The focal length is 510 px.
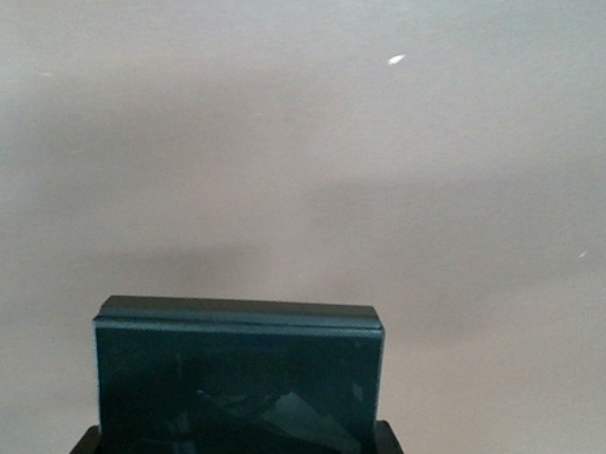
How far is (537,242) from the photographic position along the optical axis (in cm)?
25.2

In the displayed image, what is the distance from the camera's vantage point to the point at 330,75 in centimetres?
21.6

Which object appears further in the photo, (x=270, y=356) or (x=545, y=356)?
(x=545, y=356)

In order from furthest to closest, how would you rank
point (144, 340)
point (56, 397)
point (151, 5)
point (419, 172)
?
1. point (56, 397)
2. point (419, 172)
3. point (151, 5)
4. point (144, 340)

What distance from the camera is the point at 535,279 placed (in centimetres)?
25.9

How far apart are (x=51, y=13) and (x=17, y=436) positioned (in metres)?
0.217

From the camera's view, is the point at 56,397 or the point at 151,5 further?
the point at 56,397

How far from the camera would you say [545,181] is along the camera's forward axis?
241 mm

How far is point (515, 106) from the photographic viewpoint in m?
0.228

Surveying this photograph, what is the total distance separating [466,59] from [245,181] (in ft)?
0.350

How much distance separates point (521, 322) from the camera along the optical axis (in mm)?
266

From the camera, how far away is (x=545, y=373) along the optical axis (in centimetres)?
27.9

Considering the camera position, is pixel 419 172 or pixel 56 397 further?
pixel 56 397

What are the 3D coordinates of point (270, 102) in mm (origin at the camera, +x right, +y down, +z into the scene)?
(-14, -52, 217)

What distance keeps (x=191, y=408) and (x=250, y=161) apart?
4.96 inches

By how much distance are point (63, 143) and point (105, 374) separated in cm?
13.0

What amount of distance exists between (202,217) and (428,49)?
0.121m

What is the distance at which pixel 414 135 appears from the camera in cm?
22.8

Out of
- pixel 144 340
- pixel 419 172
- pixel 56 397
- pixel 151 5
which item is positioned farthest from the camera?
pixel 56 397

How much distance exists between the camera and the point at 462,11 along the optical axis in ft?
0.698

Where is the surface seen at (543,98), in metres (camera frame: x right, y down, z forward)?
(0.104, -0.055, 0.228)

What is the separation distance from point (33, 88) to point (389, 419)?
241mm

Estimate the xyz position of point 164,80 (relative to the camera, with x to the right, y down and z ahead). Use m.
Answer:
(-0.058, -0.061, 0.210)
